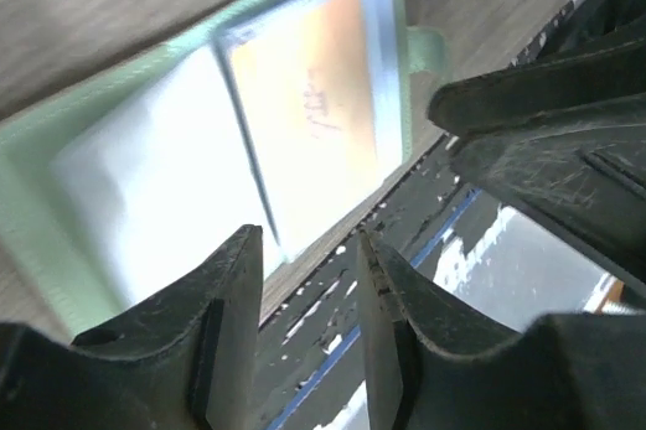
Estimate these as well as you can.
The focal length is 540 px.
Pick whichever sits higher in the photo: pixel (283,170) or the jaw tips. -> pixel (283,170)
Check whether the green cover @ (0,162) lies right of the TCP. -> no
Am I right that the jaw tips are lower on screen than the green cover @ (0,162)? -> yes
